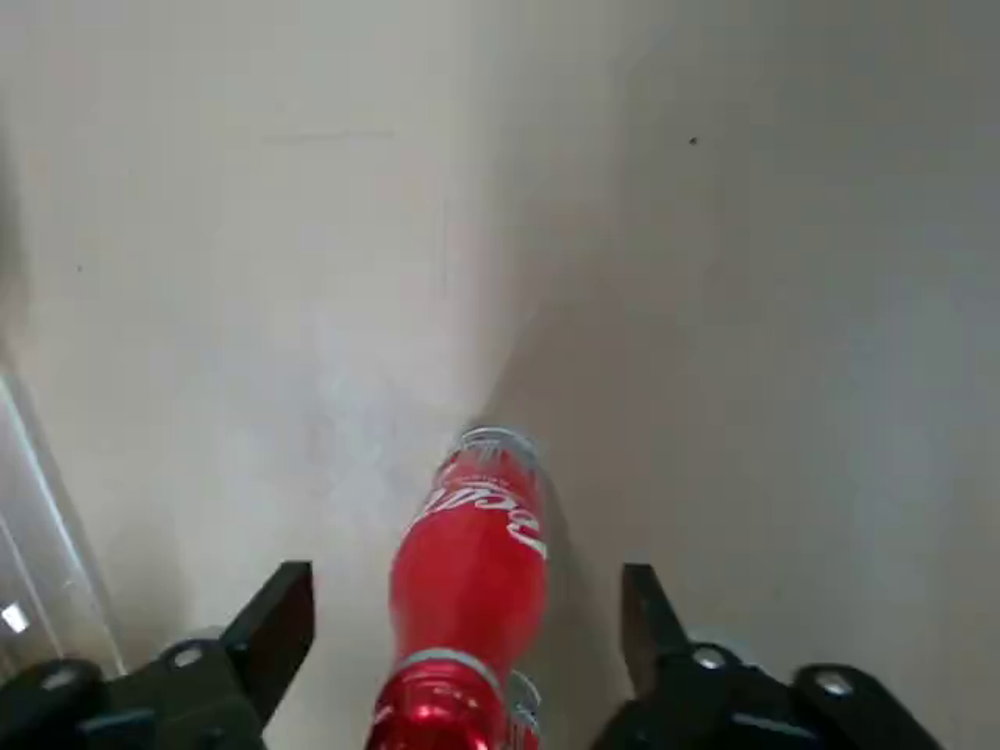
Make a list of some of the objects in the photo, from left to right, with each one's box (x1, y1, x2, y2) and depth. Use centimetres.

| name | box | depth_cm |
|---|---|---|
| clear plastic container | [0, 366, 123, 681] | 33.2 |
| red coca-cola bottle | [367, 427, 547, 750] | 16.4 |

